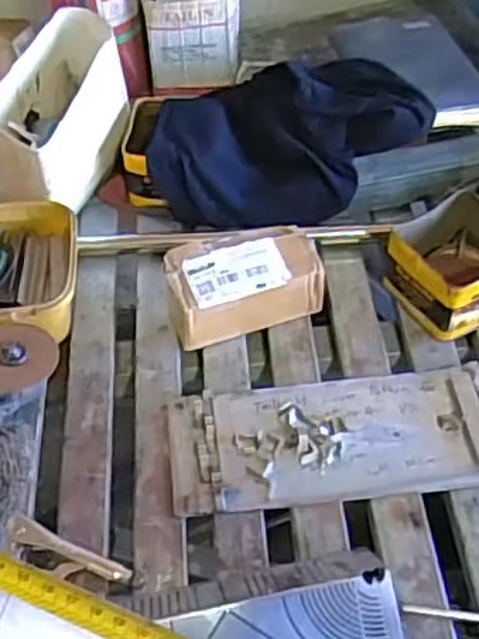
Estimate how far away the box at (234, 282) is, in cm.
91.7
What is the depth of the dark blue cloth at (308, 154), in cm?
99.7
